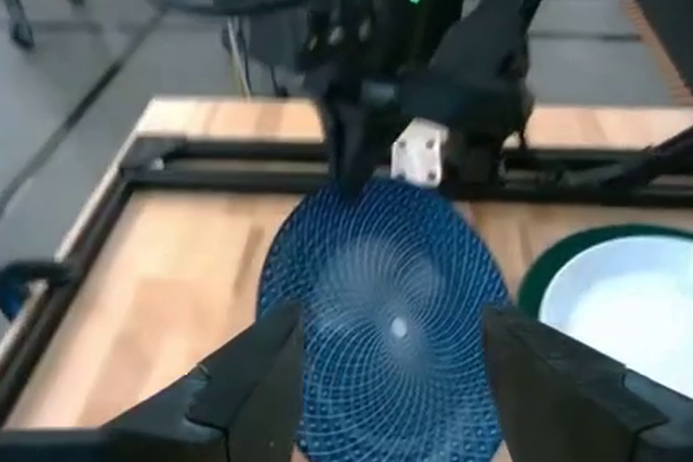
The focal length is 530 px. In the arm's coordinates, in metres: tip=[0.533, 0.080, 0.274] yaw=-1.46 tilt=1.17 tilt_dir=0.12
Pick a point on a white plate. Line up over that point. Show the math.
White plate: at (682, 307)
Where the gripper would land: below the image
Gap right in the image ≈ 0.250 m
Gap up in the image ≈ 0.199 m
Image right, in the arm's axes = (cos(yaw), sin(yaw)) = (cos(-1.46), sin(-1.46)) = (0.111, -0.994)
Image up, in the arm's axes = (-sin(yaw), cos(yaw)) = (0.994, 0.111)
Move = gap right × image right + gap up × image up = 0.250 × (0.111, -0.994) + 0.199 × (0.994, 0.111) = (0.226, -0.226) m
New position = tip + move = (0.533, 0.080) + (0.226, -0.226) = (0.759, -0.146) m
Length of the move = √(0.226² + (-0.226)²) = 0.320 m
Already lined up (within 0.02 m)? 0.320 ≥ 0.02, so no
